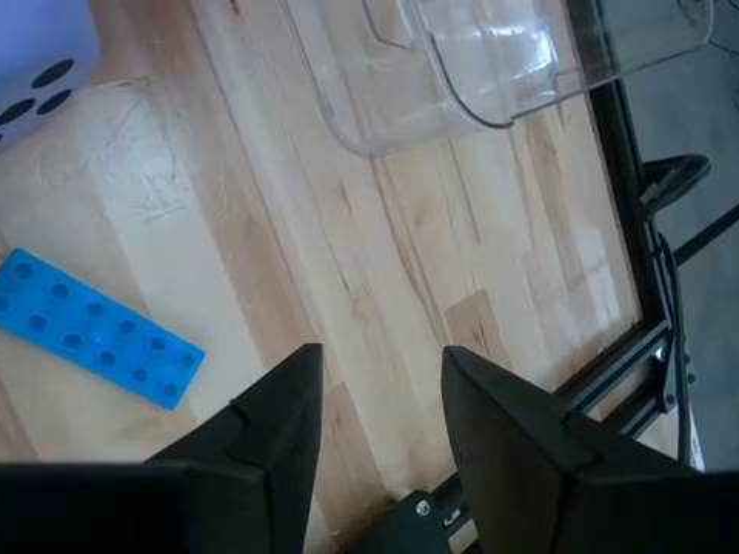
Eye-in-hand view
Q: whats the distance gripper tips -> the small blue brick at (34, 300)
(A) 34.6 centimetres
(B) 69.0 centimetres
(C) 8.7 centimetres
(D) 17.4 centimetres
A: D
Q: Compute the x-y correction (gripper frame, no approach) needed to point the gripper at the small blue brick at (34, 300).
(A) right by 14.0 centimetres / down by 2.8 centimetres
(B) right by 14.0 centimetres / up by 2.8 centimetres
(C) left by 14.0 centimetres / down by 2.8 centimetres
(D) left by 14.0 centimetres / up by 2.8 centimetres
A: C
